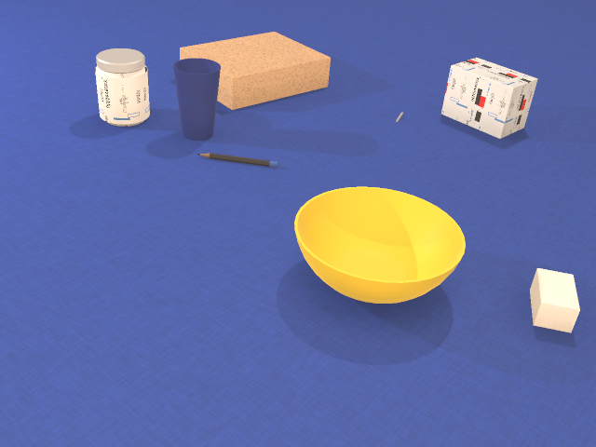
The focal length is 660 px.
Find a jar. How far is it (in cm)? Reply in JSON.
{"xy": [122, 87], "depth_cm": 93.3}
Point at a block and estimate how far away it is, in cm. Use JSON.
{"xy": [554, 300], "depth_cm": 64.6}
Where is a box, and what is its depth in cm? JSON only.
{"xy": [263, 68], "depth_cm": 106.3}
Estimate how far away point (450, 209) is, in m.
0.840
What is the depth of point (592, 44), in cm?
150.0
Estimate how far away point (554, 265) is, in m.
0.751
